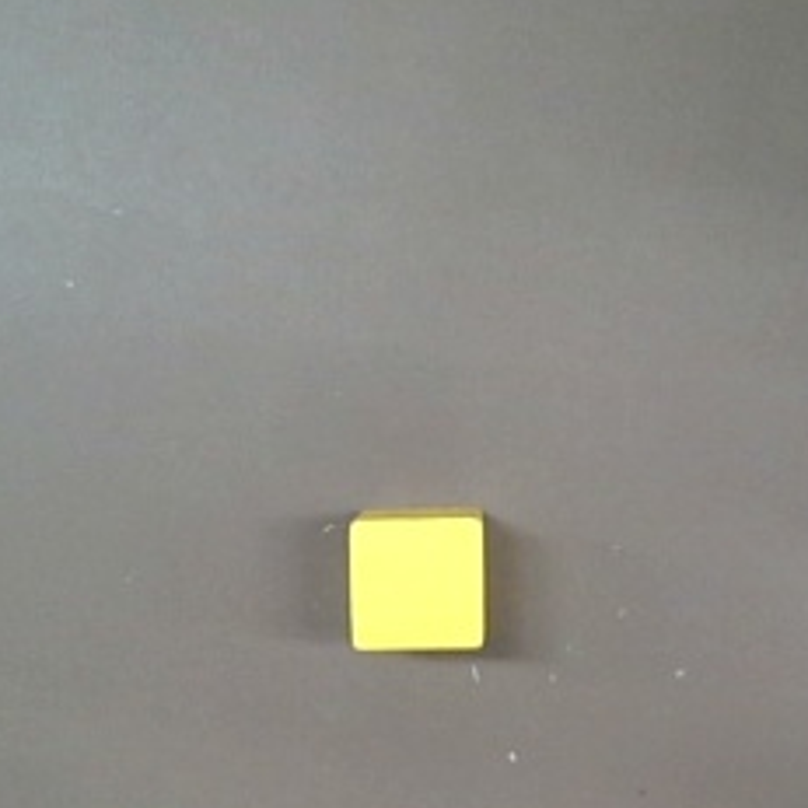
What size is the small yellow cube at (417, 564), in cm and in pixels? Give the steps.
True size ≈ 5.2 cm
Edge pixels: (417, 512), (417, 648)
Size in pixels = 648 - 512 = 136 px
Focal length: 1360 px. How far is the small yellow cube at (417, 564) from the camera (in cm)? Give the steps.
Depth = focal length * true size / size in pixels = 1360 * 5.2 / 136 = 52.0 cm
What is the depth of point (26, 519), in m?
0.555
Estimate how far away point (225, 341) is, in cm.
54.3
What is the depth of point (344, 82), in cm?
52.8
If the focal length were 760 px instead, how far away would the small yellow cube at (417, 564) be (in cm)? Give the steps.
Depth = focal length * true size / size in pixels = 760 * 5.2 / 136 = 29.1 cm
